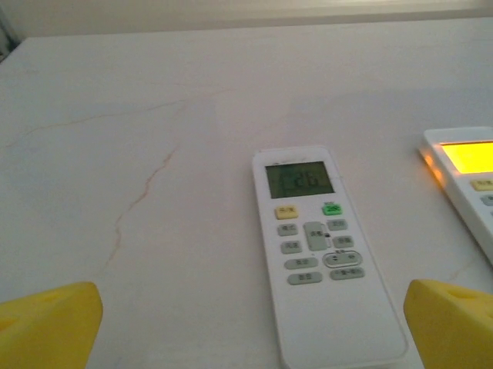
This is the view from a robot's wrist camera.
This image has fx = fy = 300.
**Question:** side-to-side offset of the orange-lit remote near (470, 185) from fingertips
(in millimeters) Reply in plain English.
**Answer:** Centering the tool tip on the orange-lit remote near (470, 185) calls for a sideways translation of 134 mm right.

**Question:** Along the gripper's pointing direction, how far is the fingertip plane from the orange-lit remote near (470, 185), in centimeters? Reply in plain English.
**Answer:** Along the gripper's pointing direction, the orange-lit remote near (470, 185) lies ahead of the fingertips by 9.6 cm.

